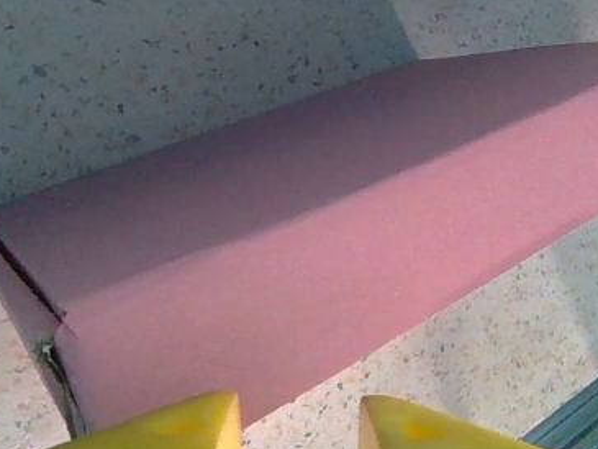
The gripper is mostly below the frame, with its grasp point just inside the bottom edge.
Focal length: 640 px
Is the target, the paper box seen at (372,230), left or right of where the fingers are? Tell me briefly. Hmm, right.
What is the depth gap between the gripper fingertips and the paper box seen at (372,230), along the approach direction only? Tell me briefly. Close to 1.3 inches.
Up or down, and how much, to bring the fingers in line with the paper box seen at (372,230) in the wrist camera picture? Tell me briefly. 0.6 inches up in the wrist view.
